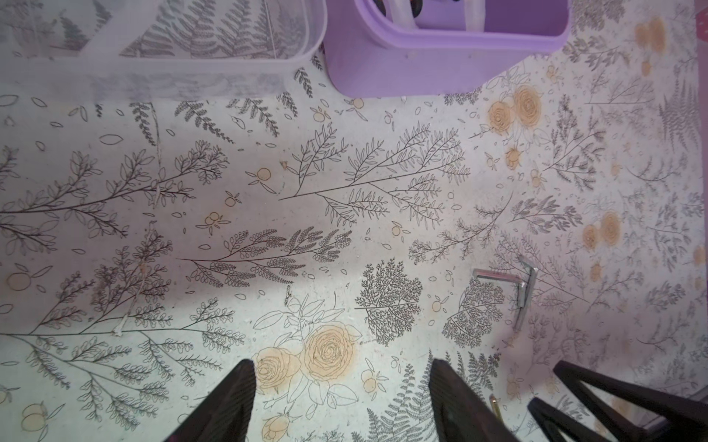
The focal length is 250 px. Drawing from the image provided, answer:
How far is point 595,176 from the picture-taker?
28.7cm

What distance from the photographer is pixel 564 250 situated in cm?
26.9

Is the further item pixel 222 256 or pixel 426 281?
pixel 426 281

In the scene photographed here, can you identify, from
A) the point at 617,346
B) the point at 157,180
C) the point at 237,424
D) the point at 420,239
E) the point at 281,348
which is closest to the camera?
the point at 237,424

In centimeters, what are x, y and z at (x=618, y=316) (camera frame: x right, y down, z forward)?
(33.6, 9.6, 30.2)

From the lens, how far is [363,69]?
14.8 cm

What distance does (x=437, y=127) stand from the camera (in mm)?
214

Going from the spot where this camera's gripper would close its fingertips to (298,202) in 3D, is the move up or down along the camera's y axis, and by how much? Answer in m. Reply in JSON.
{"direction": "up", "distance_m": 0.070}

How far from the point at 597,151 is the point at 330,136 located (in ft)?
1.060

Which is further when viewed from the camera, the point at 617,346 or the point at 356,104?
the point at 617,346

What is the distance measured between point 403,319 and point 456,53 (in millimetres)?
176

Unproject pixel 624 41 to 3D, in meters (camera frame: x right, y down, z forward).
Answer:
(0.345, -0.219, 0.305)

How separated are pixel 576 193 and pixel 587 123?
0.078 metres

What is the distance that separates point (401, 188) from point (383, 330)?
0.108 m

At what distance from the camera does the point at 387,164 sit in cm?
19.8

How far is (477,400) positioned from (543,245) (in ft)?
0.838

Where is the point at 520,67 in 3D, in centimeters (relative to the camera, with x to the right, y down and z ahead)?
(17.7, -15.4, 24.7)

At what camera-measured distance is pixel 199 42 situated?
0.508 ft

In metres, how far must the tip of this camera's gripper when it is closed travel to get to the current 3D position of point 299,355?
0.092

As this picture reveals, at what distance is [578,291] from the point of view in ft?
0.909

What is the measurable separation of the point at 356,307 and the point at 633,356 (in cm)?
39.0

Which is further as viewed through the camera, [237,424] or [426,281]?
[426,281]

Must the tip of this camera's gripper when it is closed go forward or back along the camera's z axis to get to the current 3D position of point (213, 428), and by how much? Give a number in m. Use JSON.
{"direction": "back", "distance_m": 0.029}

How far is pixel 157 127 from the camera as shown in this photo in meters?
0.148

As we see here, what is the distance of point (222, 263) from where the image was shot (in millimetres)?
159

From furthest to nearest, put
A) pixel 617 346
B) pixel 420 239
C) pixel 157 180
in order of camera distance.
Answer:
pixel 617 346 > pixel 420 239 > pixel 157 180

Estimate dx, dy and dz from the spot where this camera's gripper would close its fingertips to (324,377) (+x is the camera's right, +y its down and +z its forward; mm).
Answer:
(-13, 49, 88)
